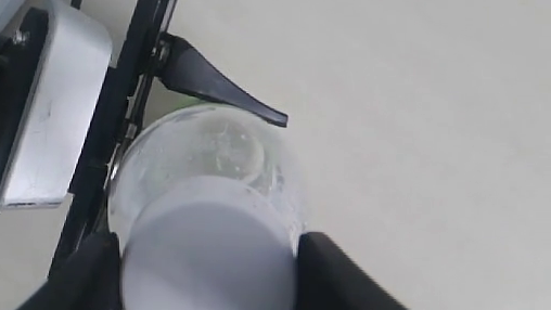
What lateral and vertical jog brings the TCP onto the line toward the white bottle cap? [inches] Just the number. Use signs: + is right and up.
[0.0, 0.7]
